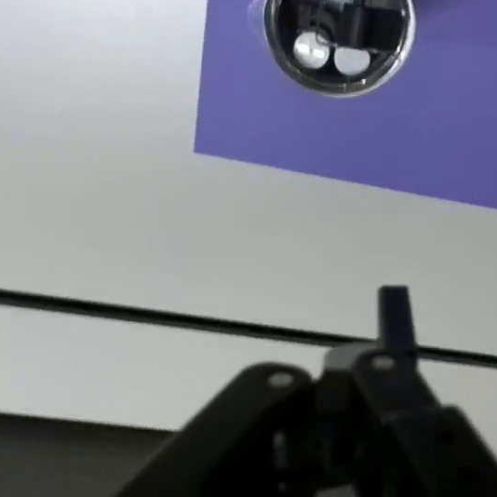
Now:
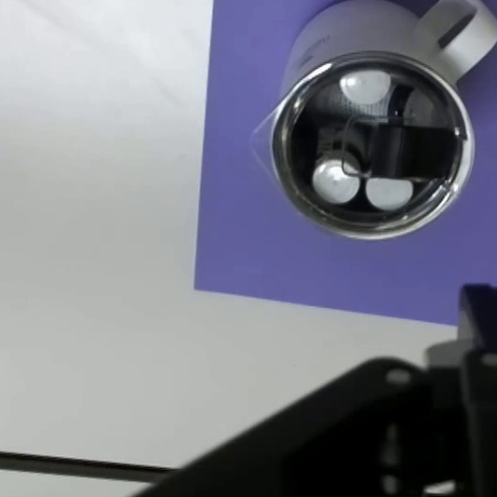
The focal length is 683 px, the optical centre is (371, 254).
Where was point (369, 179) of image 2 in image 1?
[337, 48]
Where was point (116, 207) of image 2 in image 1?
[131, 77]
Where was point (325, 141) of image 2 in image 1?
[303, 17]
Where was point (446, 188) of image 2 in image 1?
[395, 57]
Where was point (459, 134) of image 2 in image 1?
[404, 14]
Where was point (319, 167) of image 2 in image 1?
[299, 37]
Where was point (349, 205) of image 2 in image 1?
[321, 70]
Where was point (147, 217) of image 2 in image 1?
[156, 87]
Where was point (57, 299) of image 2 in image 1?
[79, 156]
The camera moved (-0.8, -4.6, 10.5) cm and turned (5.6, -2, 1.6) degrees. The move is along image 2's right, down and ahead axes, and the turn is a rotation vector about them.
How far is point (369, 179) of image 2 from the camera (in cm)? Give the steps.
Same point in image 1: (337, 48)
Lens distortion: small
With the camera's turn undone = (337, 48) rotated by (-5.6, 2, -1.6) degrees = (357, 120)
Parallax in y = 120 − 179 = -59 px
Pixels from centre = 120 − 254 = -134 px
Depth = (focal length × move down − pixels from centre × move ahead) ÷ parallax = (683 × (-4.6) − (-134) × 10.5) ÷ (-59) = (-3141.8 − (-1407)) ÷ (-59) = -1734.8 ÷ (-59) = 29.4 cm
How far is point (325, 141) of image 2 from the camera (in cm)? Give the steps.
Same point in image 1: (303, 17)
Lens distortion: small
With the camera's turn undone = (303, 17) rotated by (-5.6, 2, -1.6) degrees = (323, 92)
Parallax in y = 92 − 141 = -49 px
Pixels from centre = 92 − 254 = -162 px
Depth = (focal length × move down − pixels from centre × move ahead) ÷ parallax = (683 × (-4.6) − (-162) × 10.5) ÷ (-49) = (-3141.8 − (-1701)) ÷ (-49) = -1440.8 ÷ (-49) = 29.4 cm
